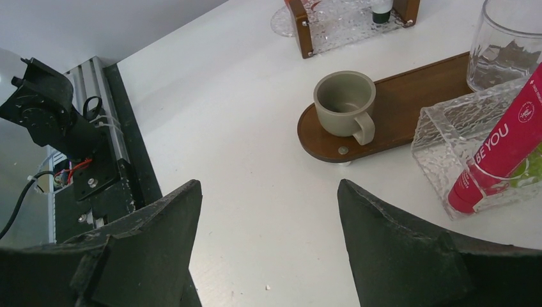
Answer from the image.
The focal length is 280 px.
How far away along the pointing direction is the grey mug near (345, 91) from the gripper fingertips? 0.18 m
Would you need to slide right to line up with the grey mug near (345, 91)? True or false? true
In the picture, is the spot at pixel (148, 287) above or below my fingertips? below
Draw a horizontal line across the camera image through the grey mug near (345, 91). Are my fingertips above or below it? below
